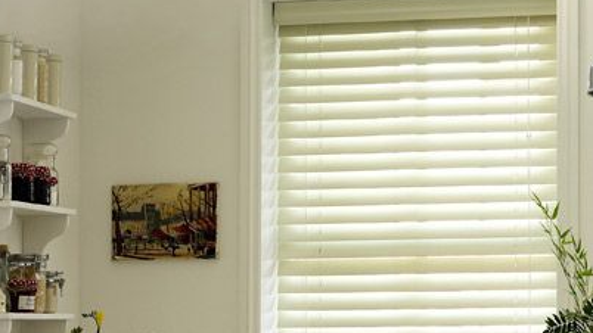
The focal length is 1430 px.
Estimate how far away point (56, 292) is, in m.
4.273
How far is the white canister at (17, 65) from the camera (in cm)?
412.9
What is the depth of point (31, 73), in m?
4.211
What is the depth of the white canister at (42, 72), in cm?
432.0
